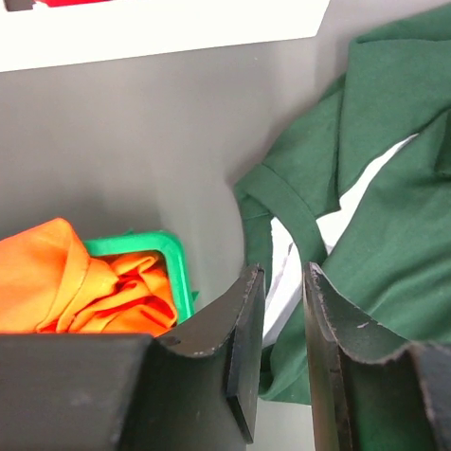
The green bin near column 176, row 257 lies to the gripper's left.
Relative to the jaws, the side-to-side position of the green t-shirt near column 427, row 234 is 0.11 meters right.
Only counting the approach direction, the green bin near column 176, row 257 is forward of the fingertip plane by 0.07 meters.
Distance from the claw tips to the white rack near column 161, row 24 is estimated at 0.18 meters.
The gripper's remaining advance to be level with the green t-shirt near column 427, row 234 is 0.10 meters.
